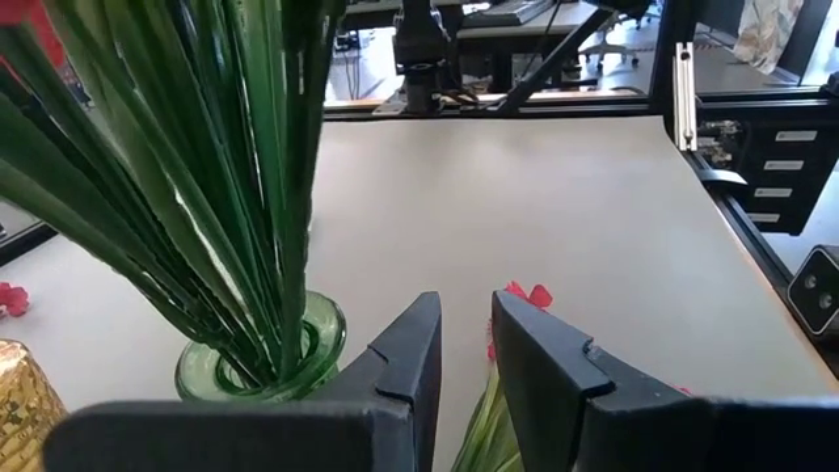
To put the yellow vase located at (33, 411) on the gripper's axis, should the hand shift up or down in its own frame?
It's down in the gripper's frame.
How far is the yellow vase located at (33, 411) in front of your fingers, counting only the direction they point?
I'd say 8.3 centimeters.
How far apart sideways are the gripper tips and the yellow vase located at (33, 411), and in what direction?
Close to 21.9 centimeters to the left.
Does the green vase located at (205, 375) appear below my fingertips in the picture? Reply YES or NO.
YES.
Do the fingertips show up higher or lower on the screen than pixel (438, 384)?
In the image, the fingertips appear higher than pixel (438, 384).
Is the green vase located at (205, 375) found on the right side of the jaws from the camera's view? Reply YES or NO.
NO
